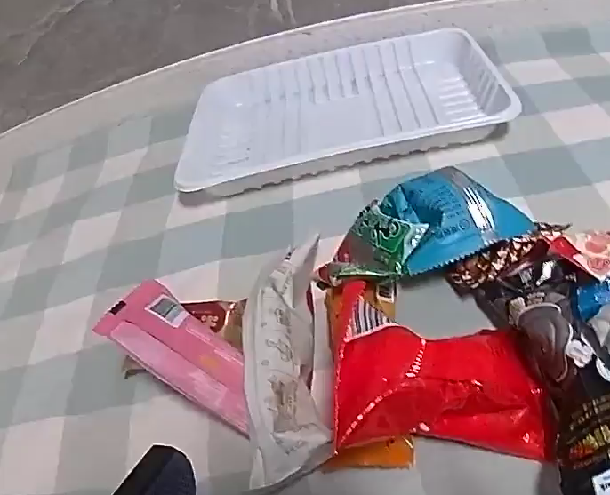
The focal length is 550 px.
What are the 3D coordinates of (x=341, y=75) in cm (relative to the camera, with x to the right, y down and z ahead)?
(3.3, -17.6, 54.7)

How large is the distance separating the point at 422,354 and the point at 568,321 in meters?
0.074

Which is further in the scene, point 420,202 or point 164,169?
point 164,169

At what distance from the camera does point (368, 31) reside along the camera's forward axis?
1.769 feet

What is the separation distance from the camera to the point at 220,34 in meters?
0.552

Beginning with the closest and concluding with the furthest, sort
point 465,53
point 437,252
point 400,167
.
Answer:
point 437,252 < point 400,167 < point 465,53

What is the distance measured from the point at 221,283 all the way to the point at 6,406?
0.596 feet

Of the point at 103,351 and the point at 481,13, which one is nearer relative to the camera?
the point at 103,351

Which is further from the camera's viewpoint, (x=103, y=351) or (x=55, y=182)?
(x=55, y=182)

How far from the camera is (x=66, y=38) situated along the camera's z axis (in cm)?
54.0

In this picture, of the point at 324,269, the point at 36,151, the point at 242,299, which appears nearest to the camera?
the point at 324,269

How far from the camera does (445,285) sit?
1.019 ft

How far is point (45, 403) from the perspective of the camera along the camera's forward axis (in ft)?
1.081

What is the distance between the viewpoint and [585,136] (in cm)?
38.6

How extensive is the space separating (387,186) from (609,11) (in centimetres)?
36.6

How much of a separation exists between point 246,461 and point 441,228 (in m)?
0.158

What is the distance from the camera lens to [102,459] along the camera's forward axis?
285 millimetres

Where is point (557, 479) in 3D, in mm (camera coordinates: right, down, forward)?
(108, 102, 207)

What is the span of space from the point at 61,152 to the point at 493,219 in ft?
1.677

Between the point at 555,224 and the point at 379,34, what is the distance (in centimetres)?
31.1

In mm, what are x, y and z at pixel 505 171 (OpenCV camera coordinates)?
(142, -57, 376)

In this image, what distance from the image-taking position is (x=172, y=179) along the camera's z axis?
488mm

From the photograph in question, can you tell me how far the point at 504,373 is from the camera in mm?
214
